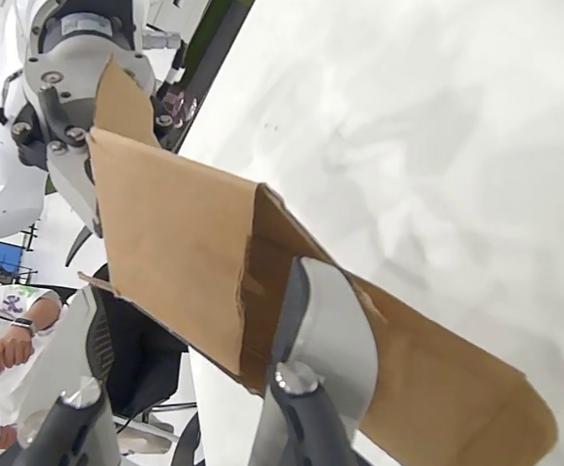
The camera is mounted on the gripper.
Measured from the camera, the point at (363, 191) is 33 cm away.
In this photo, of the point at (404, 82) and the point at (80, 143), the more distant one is the point at (404, 82).
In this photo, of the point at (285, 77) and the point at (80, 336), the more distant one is the point at (285, 77).
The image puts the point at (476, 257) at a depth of 25 cm.
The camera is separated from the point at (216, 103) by 58 cm.
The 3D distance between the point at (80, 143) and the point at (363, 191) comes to 21 cm.
